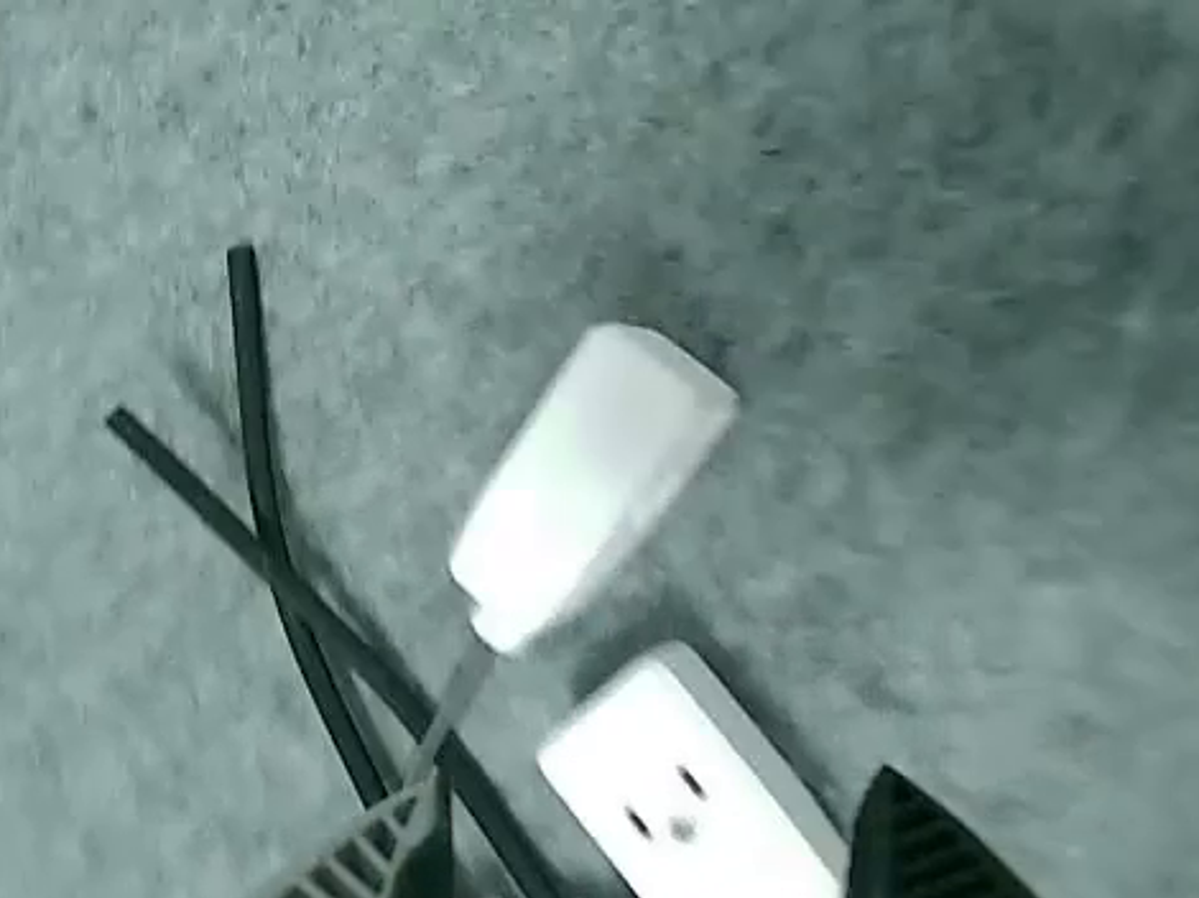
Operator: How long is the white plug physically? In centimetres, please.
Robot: 6.3
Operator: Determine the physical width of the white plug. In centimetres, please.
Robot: 2.9
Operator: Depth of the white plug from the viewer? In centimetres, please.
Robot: 19.3
